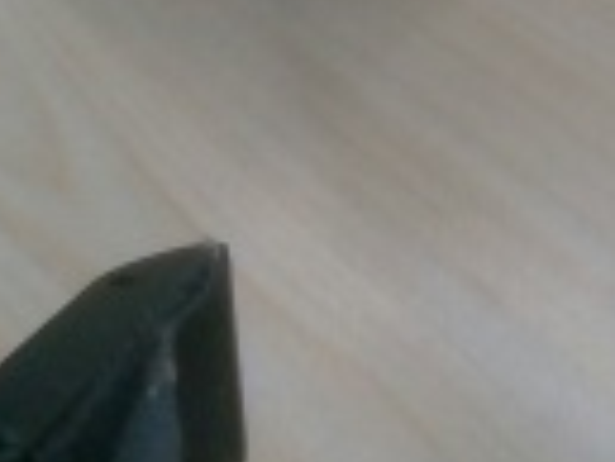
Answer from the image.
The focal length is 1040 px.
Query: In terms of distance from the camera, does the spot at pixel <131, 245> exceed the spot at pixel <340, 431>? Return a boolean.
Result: True
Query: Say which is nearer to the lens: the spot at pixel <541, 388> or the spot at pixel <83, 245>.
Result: The nearer one is the spot at pixel <541, 388>.
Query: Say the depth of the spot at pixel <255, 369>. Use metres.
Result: Somewhere near 0.158 metres.
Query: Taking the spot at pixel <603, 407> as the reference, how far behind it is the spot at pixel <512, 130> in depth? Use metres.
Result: I'd say 0.030 metres.
